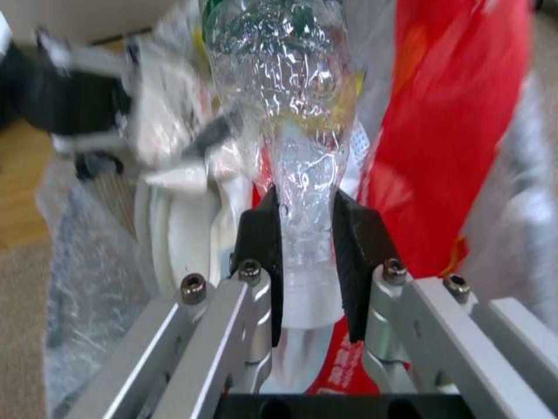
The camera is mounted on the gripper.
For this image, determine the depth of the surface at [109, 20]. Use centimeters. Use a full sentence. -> The camera sees the surface at [109, 20] at a depth of 83.1 cm.
